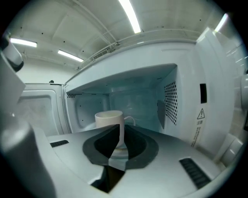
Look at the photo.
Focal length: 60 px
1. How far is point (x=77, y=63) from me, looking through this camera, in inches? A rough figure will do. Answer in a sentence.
Measured from the camera, point (x=77, y=63) is 103 in away.
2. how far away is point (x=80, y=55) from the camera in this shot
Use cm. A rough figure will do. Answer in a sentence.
The depth of point (x=80, y=55) is 224 cm.
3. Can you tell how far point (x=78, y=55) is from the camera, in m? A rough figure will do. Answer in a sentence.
The camera sees point (x=78, y=55) at a depth of 2.20 m.
